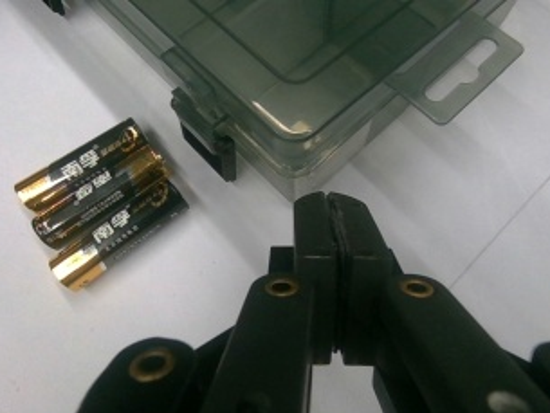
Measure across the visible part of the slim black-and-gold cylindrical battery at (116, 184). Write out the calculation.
Real size ≈ 4.8 cm
Endpoints: (41, 236), (159, 156)
Apparent size = √((159 − 41)² + (236 − 156)²) = 143 px
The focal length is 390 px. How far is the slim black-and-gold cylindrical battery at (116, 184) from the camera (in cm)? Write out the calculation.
Depth = focal length × real size ÷ apparent size = 390 × 4.8 ÷ 143 = 13.1 cm
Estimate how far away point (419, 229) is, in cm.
14.1
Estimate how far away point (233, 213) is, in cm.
14.5
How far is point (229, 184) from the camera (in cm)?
14.8
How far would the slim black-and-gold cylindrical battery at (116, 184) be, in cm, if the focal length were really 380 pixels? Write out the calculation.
Depth = focal length × real size ÷ apparent size = 380 × 4.8 ÷ 143 = 12.8 cm
